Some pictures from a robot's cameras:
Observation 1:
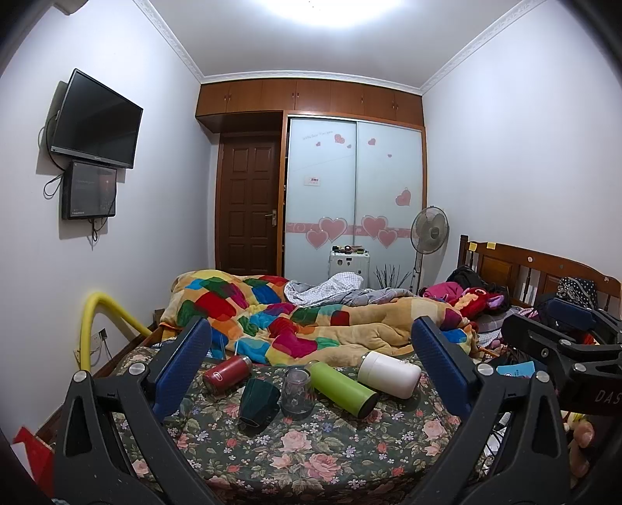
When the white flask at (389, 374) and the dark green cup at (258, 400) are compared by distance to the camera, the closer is the dark green cup.
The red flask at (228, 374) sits 45.4 cm from the camera.
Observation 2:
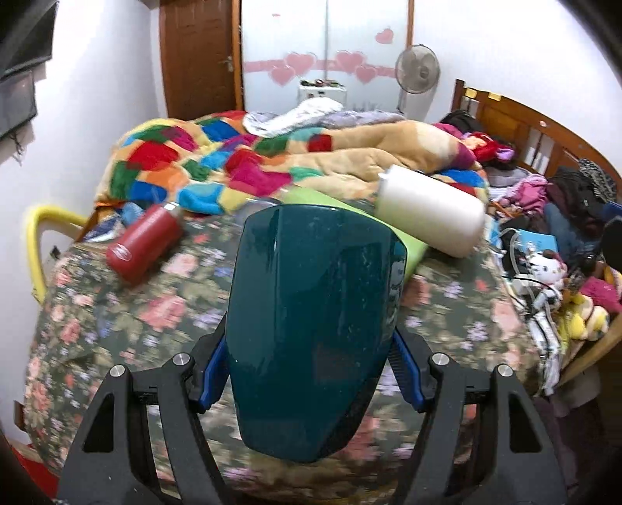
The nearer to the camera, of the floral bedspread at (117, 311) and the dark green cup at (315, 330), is the dark green cup.
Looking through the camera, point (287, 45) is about 140.4 cm away.
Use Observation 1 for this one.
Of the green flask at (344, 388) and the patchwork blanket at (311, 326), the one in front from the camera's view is the green flask.
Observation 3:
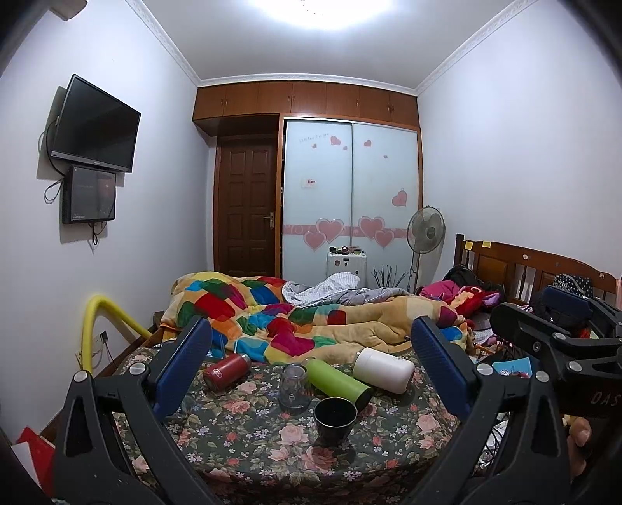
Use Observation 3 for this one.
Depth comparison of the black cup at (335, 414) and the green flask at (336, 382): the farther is the green flask.
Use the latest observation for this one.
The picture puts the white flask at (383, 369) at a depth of 45.7 cm.
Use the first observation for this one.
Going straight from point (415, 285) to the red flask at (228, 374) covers 209.6 cm.
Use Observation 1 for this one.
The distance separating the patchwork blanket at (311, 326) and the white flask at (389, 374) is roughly 55.8 cm.
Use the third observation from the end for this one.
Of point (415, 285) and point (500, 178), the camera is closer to point (500, 178).
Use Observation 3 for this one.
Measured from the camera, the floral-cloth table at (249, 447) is 30.9 cm away.
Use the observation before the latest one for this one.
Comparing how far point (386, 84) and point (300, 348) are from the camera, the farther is point (386, 84).
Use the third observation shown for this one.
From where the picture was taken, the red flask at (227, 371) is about 47.1 cm away.
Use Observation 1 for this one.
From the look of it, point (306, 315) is 101.7 cm from the camera.
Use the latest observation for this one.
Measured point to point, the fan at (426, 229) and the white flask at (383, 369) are 170.0 cm apart.
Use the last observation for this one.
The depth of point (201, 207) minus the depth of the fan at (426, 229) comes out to 82.3 cm.
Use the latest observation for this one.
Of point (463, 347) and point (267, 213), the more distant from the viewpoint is point (267, 213).
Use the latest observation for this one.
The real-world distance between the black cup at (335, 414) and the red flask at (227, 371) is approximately 26.6 cm.
